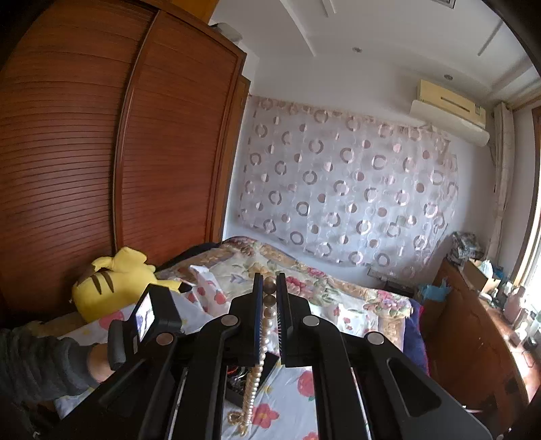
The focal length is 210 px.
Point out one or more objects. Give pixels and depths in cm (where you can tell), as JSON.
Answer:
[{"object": "cream bead necklace", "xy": [262, 342]}, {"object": "wooden wardrobe", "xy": [101, 152], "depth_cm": 62.3}, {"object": "box", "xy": [264, 369]}, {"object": "yellow plush toy", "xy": [112, 278], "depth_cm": 62.7}]

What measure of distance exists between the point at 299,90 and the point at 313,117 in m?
0.365

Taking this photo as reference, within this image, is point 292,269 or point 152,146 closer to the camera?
point 152,146

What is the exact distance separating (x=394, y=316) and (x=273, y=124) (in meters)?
2.059

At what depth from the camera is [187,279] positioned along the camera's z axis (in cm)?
95.9

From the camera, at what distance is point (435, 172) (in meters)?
1.443

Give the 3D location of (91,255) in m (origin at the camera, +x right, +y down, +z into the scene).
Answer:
(-0.825, 0.124, 0.694)

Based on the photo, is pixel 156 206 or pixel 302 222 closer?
pixel 156 206

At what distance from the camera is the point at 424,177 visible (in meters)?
1.504

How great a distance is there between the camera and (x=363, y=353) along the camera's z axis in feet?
0.201

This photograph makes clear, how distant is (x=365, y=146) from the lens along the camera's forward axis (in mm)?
1715

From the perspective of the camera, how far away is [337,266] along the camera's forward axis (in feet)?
6.793

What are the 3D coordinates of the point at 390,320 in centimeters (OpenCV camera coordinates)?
(68.7, 52.4, 96.2)

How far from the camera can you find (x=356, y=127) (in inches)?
67.20

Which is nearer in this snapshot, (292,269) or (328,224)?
(292,269)

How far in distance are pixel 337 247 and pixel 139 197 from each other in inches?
71.06

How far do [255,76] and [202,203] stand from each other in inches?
71.50

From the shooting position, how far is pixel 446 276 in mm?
1395
